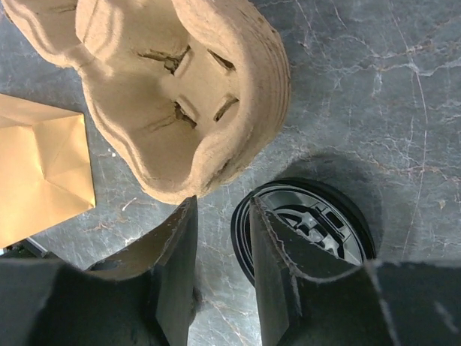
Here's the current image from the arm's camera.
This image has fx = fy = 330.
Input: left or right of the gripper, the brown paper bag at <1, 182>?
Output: Left.
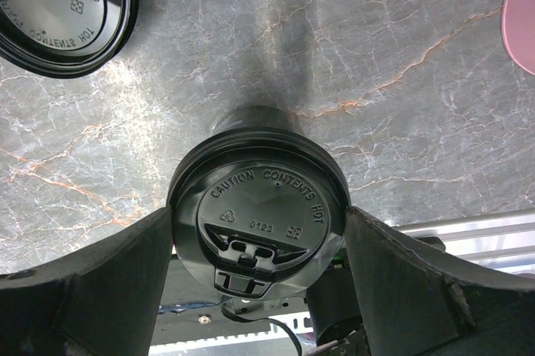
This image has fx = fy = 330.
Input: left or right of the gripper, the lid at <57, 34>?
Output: Left.
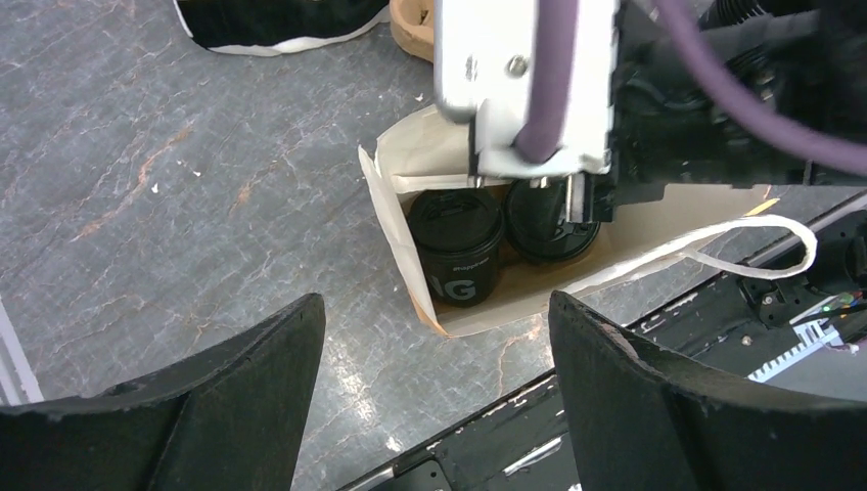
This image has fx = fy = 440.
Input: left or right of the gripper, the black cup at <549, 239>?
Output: Right.
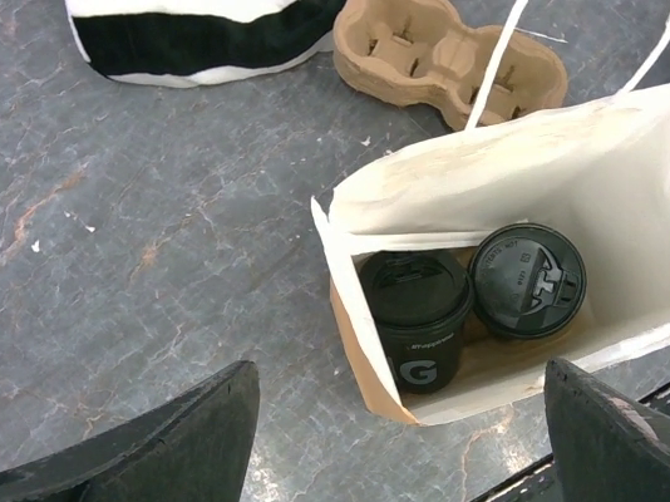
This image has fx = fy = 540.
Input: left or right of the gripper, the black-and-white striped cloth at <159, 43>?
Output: Left.
